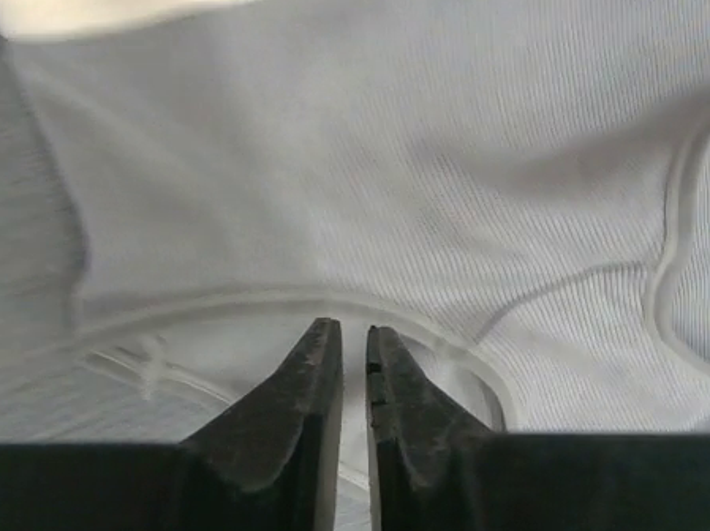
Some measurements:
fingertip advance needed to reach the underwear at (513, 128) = 9 centimeters.
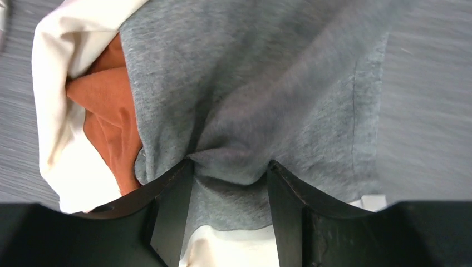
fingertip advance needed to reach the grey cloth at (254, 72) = 3 centimeters.
